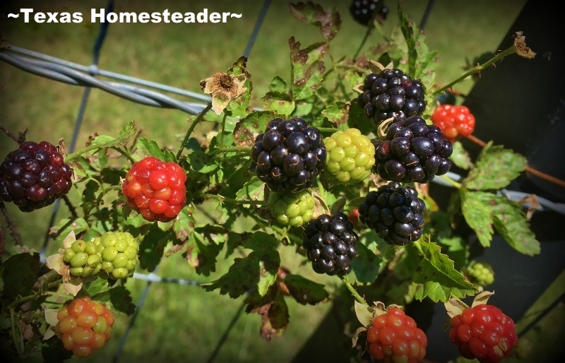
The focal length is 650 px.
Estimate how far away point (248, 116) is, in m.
0.194
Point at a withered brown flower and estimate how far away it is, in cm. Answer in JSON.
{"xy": [223, 89], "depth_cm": 17.4}
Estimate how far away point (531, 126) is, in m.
0.234
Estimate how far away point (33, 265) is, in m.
0.204
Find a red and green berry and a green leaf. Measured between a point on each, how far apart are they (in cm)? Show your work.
Red and green berry: pixel (155, 189), depth: about 17.1 cm
Green leaf: pixel (248, 274), depth: about 21.3 cm
Offset across the image: about 3.6 cm
Depth offset = 21.3 - 17.1 = 4.2 cm
Straight-line distance = sqrt(offset across the image^2 + depth offset^2) = sqrt(3.6^2 + 4.2^2) = 5.5 cm
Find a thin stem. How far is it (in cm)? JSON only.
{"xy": [477, 68], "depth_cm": 19.5}
